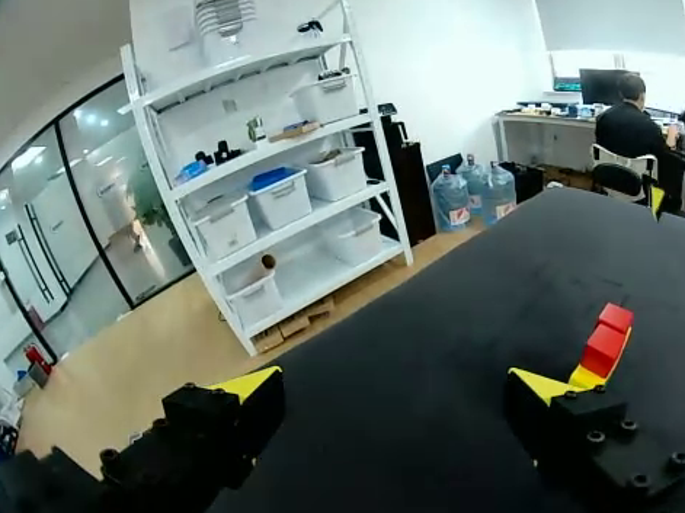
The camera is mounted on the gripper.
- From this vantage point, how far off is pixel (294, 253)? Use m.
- Somewhere near 1.99 m.
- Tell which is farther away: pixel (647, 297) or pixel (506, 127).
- Pixel (506, 127) lies farther out.
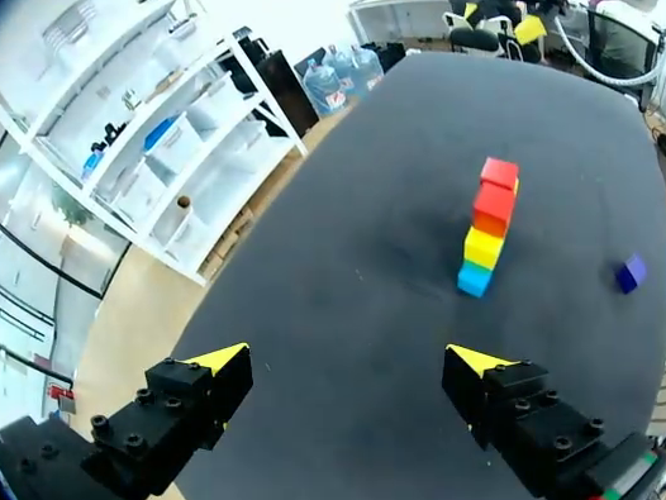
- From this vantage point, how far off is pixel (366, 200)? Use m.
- Somewhere near 0.39 m.
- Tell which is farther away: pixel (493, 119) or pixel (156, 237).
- Pixel (156, 237) lies farther out.
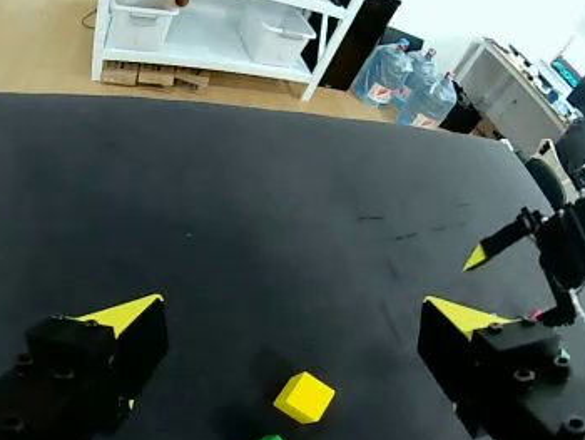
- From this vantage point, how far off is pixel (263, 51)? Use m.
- Somewhere near 1.55 m.
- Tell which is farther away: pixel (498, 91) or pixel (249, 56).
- Pixel (498, 91) lies farther out.
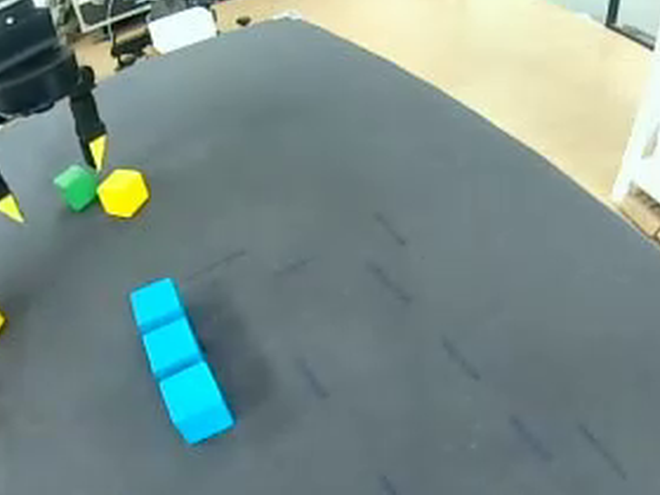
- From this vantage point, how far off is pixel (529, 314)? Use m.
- Somewhere near 0.31 m.
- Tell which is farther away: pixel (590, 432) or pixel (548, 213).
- Pixel (548, 213) lies farther out.
